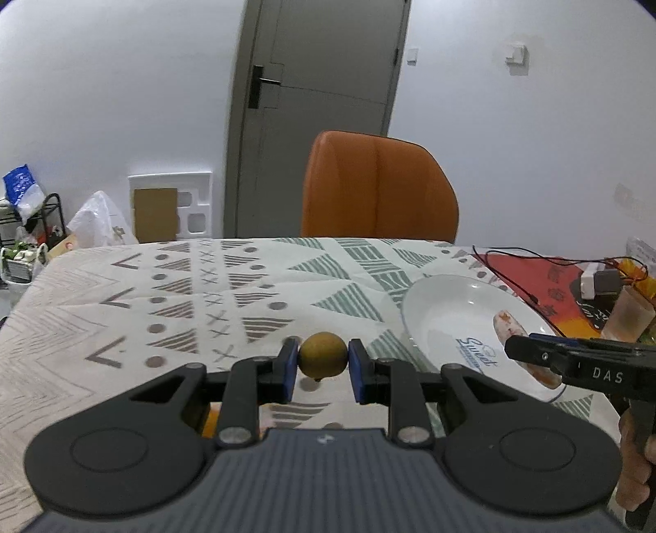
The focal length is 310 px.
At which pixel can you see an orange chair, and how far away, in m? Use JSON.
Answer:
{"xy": [379, 193], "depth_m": 0.775}

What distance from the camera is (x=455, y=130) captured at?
1137 mm

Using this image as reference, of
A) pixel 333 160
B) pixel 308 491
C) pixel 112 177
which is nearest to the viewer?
pixel 308 491

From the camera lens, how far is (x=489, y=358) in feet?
0.957

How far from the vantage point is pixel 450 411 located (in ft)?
0.258

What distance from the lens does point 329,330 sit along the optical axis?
29.6 centimetres

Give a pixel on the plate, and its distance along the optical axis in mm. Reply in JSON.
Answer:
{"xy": [442, 312], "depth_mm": 343}

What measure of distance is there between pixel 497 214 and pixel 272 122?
3.789 feet

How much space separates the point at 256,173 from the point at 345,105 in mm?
611

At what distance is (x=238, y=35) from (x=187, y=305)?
1480 mm

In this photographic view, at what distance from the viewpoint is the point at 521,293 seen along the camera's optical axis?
0.448 m

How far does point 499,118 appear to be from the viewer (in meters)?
0.898

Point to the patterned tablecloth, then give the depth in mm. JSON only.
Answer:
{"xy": [171, 295], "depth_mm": 305}

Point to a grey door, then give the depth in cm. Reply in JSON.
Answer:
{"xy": [320, 81], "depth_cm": 137.1}

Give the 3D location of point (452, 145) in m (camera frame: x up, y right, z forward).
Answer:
(0.565, 0.556, 1.177)

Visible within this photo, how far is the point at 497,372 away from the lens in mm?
272

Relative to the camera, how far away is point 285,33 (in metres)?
1.173

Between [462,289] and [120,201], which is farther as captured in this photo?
[120,201]

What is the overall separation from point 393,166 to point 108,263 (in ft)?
2.279

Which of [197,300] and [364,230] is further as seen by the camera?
[364,230]

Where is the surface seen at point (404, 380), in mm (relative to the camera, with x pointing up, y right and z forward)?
(-33, 25, 88)

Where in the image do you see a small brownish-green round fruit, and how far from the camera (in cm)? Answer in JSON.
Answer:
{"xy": [322, 360], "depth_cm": 13.4}
